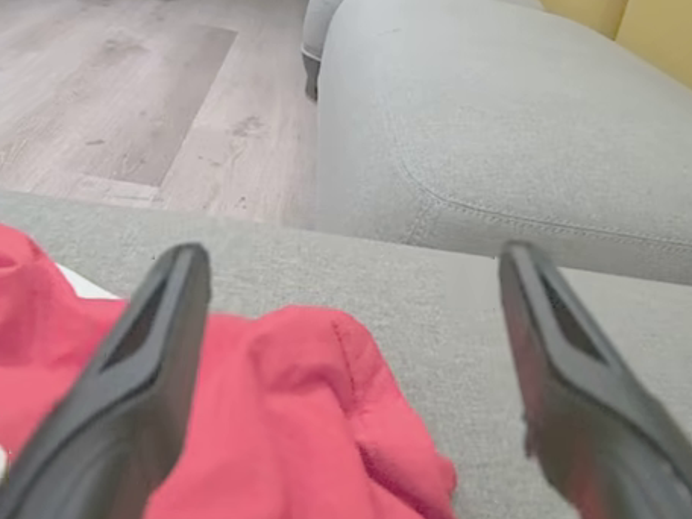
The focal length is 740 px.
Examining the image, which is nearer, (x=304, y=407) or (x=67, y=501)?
(x=67, y=501)

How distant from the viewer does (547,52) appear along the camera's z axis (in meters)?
1.036

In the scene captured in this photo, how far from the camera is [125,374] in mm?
79

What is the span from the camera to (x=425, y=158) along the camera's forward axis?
0.656 meters

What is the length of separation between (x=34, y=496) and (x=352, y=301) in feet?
0.935

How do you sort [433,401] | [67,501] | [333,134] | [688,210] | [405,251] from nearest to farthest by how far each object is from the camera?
[67,501] → [433,401] → [405,251] → [688,210] → [333,134]

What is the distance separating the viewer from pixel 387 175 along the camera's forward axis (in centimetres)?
66.7

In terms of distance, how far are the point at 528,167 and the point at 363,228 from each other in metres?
0.155

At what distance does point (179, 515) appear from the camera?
0.171 meters

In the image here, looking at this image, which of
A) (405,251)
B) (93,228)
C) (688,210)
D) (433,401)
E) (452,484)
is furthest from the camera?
(688,210)

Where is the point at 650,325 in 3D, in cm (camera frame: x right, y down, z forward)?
(15.8, 3.4, 38.6)

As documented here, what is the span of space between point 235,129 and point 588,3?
86.7 centimetres

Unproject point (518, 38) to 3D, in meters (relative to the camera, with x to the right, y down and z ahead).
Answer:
(0.257, -0.329, 1.082)

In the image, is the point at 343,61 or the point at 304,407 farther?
the point at 343,61

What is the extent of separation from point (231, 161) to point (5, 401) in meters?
1.210

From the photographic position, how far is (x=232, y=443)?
0.641 feet

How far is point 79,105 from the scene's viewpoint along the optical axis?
1.481 metres

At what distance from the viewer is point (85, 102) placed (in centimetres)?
150.2

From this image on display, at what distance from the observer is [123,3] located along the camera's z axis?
2283mm

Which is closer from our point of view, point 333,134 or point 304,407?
point 304,407

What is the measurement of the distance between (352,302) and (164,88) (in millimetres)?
1436

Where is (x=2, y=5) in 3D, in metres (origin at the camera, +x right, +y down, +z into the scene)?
(-0.943, -0.698, 1.986)

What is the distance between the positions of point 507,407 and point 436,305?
81 mm
